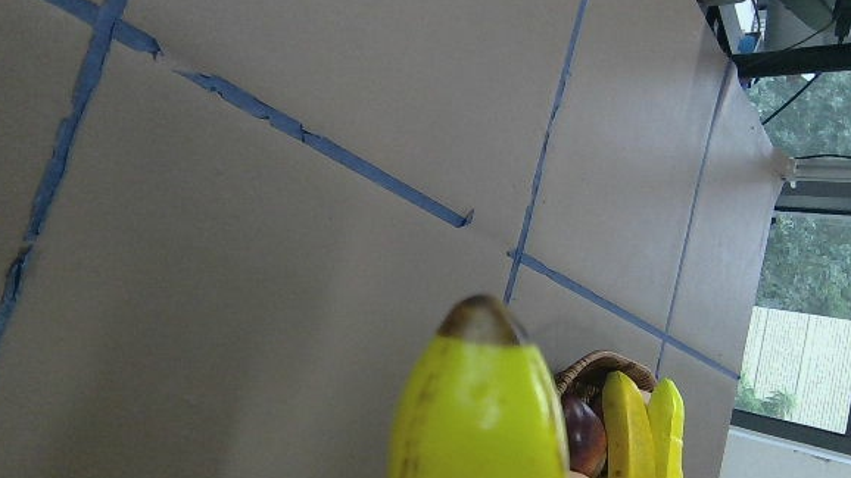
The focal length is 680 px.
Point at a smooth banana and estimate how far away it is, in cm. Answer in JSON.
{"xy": [667, 411], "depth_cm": 65.3}
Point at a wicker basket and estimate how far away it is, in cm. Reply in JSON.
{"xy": [592, 369], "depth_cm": 67.7}
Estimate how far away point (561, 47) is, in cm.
61.7
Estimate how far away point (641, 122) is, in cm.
76.4
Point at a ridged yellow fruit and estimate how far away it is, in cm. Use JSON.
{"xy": [632, 462], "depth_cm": 62.3}
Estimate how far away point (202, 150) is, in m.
0.357
